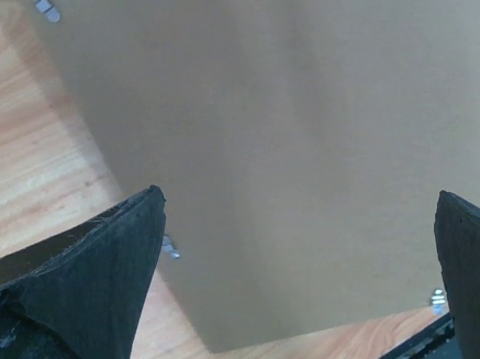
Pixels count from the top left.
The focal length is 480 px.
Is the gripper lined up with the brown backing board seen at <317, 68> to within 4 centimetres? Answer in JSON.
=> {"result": false}
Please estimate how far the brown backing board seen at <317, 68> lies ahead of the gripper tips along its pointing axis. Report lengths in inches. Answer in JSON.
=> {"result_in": 4.9}
